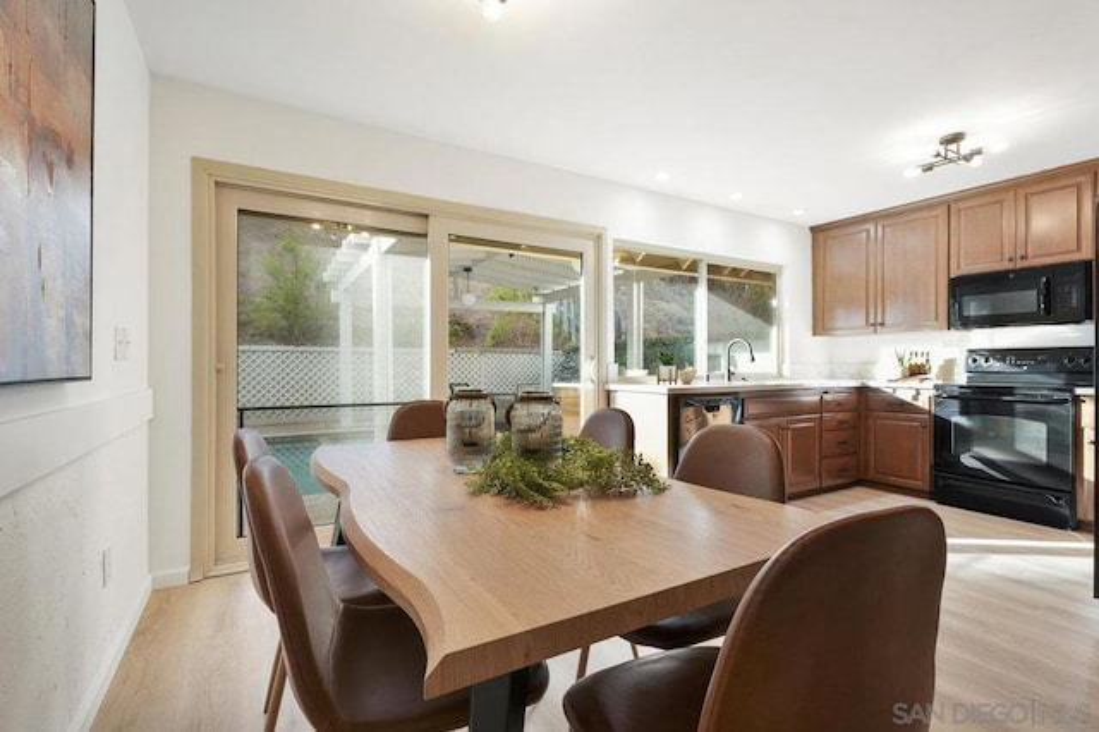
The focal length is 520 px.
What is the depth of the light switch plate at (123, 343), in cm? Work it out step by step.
Edge pixels: (122, 325), (122, 361)
True size: about 13.5 cm
Apparent size = 361 - 325 = 36 px
Distance = focal length * true size / apparent size = 520 * 13.5 / 36 = 195.0 cm
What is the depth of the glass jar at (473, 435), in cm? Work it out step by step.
Edge pixels: (470, 387), (470, 473)
True size: about 25.2 cm
Apparent size = 473 - 387 = 86 px
Distance = focal length * true size / apparent size = 520 * 25.2 / 86 = 152.4 cm
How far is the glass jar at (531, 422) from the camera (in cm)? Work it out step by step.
Edge pixels: (535, 391), (535, 460)
True size: about 17.4 cm
Apparent size = 460 - 391 = 69 px
Distance = focal length * true size / apparent size = 520 * 17.4 / 69 = 131.1 cm
